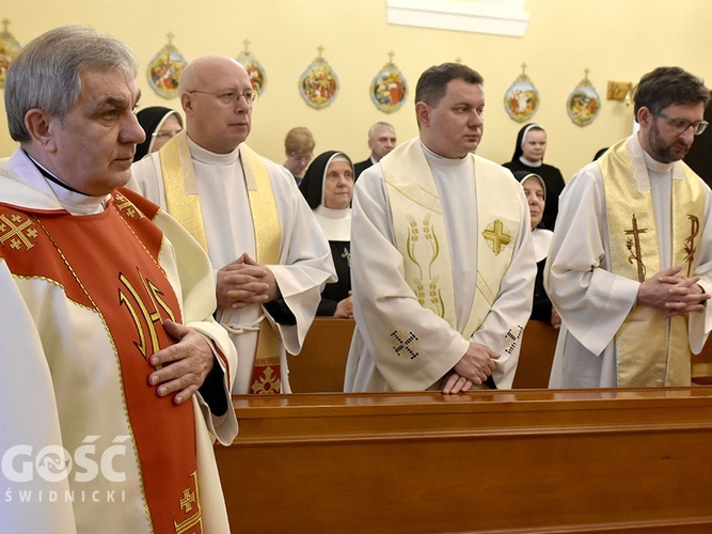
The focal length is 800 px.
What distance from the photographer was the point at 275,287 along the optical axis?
10.5 feet

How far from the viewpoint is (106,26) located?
27.6 feet

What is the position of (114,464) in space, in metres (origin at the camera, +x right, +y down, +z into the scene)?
(-0.53, 0.43, 1.76)

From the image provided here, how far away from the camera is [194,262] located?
226cm

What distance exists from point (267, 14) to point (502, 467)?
24.2 feet

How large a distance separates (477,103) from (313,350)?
188cm

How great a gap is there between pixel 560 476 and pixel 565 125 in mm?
8323

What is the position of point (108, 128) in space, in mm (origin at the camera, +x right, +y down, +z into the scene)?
(-540, -301, 1738)

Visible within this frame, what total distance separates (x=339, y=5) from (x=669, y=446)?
24.7ft

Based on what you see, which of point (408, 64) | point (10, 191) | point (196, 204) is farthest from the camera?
point (408, 64)

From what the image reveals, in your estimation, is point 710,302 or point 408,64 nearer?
point 710,302

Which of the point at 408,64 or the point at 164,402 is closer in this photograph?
the point at 164,402

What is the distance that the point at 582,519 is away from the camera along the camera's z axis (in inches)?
115

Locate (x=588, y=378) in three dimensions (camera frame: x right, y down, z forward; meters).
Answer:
(1.17, 0.56, 4.00)

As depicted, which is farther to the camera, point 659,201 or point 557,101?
point 557,101

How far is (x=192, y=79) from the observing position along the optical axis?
3294 millimetres

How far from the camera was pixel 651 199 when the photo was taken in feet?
13.1

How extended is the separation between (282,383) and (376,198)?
926mm

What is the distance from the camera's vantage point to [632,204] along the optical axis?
3.95 m

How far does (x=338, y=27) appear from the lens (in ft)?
30.9

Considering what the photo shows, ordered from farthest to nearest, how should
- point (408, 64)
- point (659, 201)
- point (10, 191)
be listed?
point (408, 64)
point (659, 201)
point (10, 191)

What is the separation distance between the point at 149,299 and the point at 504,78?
896 cm

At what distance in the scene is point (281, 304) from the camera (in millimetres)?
3268
